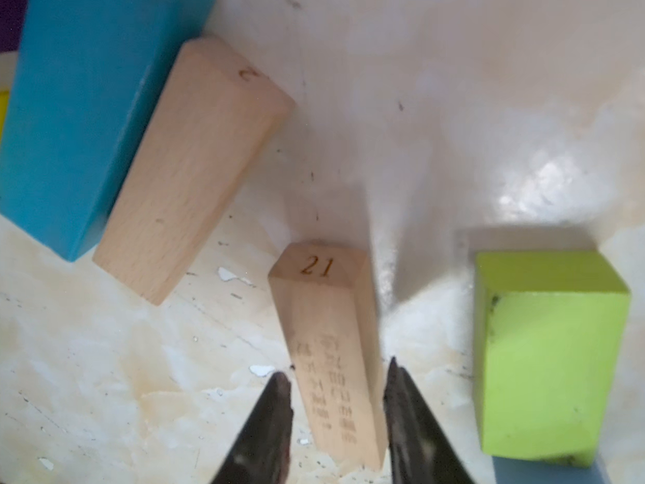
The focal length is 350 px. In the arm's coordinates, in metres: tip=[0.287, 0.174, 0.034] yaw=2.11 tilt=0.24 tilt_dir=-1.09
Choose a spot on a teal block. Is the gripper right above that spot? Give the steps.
Teal block: pixel (119, 2)
Going straight down, the gripper lands at: (347, 370)
Error right in the picture ≈ -0.050 m
Error up in the picture ≈ 0.088 m
Picture right, in the arm's axes = (cos(yaw), sin(yaw)) = (cos(2.11), sin(2.11)) = (-0.513, 0.858)
Picture up, in the arm's axes = (-sin(yaw), cos(yaw)) = (-0.858, -0.513)
Move = error right · picture right + error up · picture up = -0.050 · (-0.513, 0.858) + 0.088 · (-0.858, -0.513) = (-0.050, -0.088) m
Goal = tip + move = (0.287, 0.174) + (-0.050, -0.088) = (0.237, 0.086) m
Distance to move = √((-0.050)² + (-0.088)²) = 0.101 m
Lined up (within 0.02 m)? 0.101 ≥ 0.02, so no
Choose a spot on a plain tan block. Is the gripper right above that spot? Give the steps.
Plain tan block: pixel (223, 108)
Going straight down, the gripper lands at: (347, 370)
Error right in the picture ≈ -0.030 m
Error up in the picture ≈ 0.068 m
Picture right, in the arm's axes = (cos(yaw), sin(yaw)) = (cos(2.11), sin(2.11)) = (-0.513, 0.858)
Picture up, in the arm's axes = (-sin(yaw), cos(yaw)) = (-0.858, -0.513)
Move = error right · picture right + error up · picture up = -0.030 · (-0.513, 0.858) + 0.068 · (-0.858, -0.513) = (-0.043, -0.061) m
Goal = tip + move = (0.287, 0.174) + (-0.043, -0.061) = (0.244, 0.113) m
Distance to move = √((-0.043)² + (-0.061)²) = 0.075 m
Lined up (within 0.02 m)? 0.075 ≥ 0.02, so no
